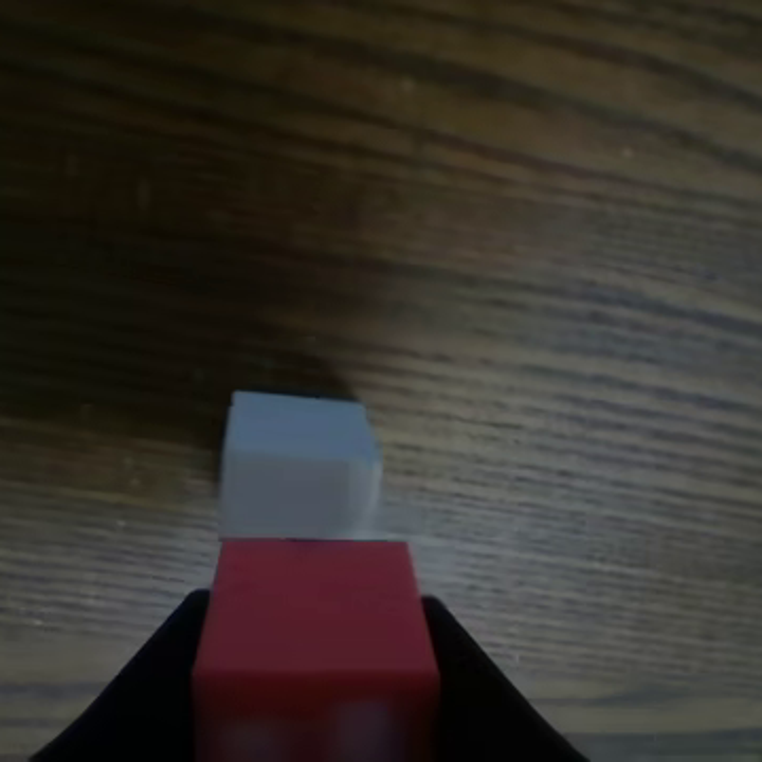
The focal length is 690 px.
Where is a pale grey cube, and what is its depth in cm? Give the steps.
Pixel: (301, 466)
Opposite edges: (221, 464), (380, 468)
Apparent size = √((380 - 221)² + (468 - 464)²) = 159 px
True size ≈ 2.6 cm
Distance from the camera = focal length · true size / apparent size = 690 · 2.6 / 159 = 11.3 cm
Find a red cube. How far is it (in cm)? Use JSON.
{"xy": [316, 633], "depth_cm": 8.2}
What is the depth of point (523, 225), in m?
0.126
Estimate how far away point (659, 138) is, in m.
0.123
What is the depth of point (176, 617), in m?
0.089
